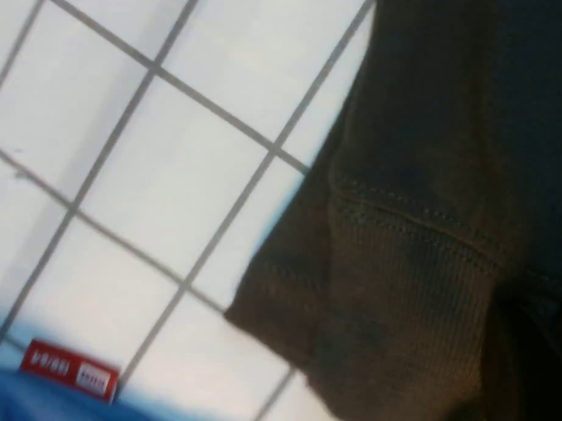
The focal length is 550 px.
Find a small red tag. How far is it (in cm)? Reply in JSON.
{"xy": [51, 362], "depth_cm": 15.6}
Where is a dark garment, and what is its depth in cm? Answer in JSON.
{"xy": [525, 133], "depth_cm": 11.8}
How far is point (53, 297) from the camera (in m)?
0.16
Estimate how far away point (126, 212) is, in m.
0.15
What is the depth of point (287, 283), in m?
0.14
